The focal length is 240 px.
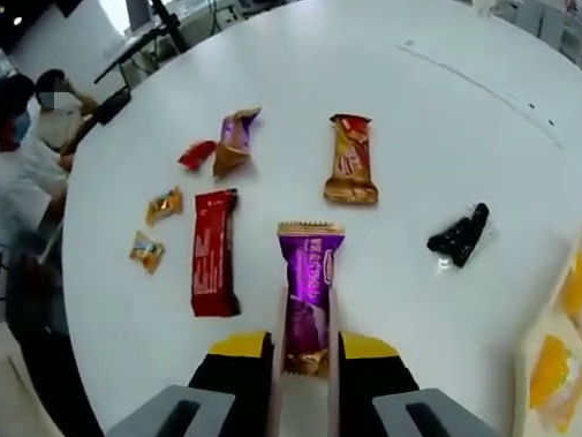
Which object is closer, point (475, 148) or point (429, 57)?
point (475, 148)

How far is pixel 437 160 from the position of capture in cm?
16.3

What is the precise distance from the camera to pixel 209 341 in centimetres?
14.3

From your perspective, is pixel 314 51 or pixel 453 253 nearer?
pixel 453 253

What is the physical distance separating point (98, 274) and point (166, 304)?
0.119 metres

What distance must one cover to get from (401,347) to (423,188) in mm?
109

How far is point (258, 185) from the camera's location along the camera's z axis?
0.634ft

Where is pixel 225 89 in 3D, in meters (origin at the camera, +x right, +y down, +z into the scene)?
(-0.092, -0.177, 0.293)

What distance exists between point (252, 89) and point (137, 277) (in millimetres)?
248

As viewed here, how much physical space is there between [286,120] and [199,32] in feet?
6.708

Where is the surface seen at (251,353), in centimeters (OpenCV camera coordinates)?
(-1.5, 5.0, 8.0)

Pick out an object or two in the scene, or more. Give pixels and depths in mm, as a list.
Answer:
- small red wrapper (195,152): 219 mm
- black packet (459,236): 127 mm
- orange-brown bar (350,158): 167 mm
- white tabletop (414,107): 196 mm
- purple-and-gold wrapper (235,136): 201 mm
- red bar (211,266): 154 mm

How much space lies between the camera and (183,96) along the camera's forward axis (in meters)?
0.325

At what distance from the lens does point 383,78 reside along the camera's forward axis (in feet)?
0.746

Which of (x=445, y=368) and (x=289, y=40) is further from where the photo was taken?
(x=289, y=40)

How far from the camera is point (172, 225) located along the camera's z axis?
0.651 ft

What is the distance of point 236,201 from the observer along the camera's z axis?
0.188m

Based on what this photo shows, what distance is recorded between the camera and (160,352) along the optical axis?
0.146 meters
